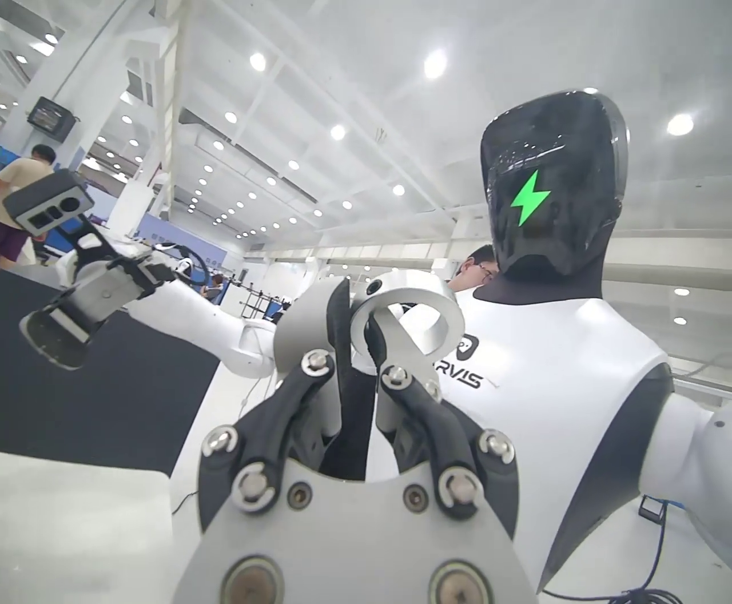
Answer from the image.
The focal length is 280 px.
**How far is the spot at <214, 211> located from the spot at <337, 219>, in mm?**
About 3664 mm, straight-line.

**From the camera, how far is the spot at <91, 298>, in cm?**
Roughly 26.6 cm.

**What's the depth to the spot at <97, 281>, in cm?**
The depth is 26.6 cm.

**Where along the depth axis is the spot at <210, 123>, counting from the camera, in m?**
6.141 m from the camera.

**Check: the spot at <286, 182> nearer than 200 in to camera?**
No

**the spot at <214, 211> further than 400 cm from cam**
Yes

